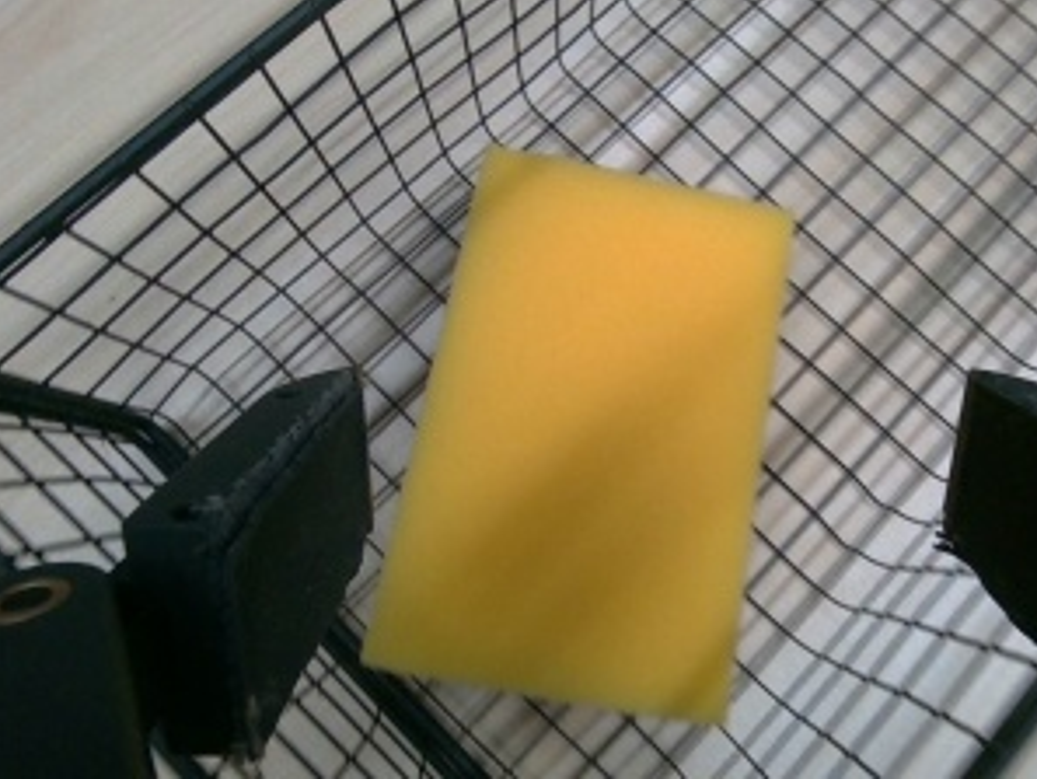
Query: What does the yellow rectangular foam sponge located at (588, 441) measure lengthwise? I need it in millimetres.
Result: 104 millimetres
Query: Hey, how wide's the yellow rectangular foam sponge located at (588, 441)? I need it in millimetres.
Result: 66 millimetres
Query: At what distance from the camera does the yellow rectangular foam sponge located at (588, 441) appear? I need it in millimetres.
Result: 147 millimetres
